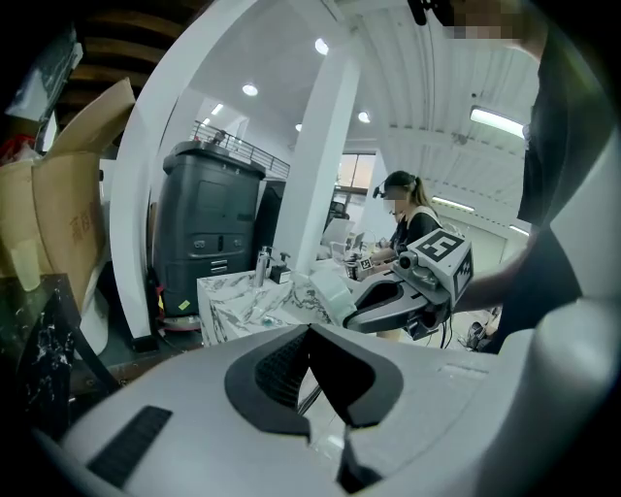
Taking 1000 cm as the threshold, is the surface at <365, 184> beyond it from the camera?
no

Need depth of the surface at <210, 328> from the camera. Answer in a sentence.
I'd say 38.5 cm.

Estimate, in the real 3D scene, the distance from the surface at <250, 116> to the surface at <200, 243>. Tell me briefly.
Estimated: 632.6 cm.

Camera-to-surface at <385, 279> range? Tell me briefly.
Somewhere near 20.5 cm.

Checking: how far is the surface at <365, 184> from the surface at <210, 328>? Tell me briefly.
505.0 cm

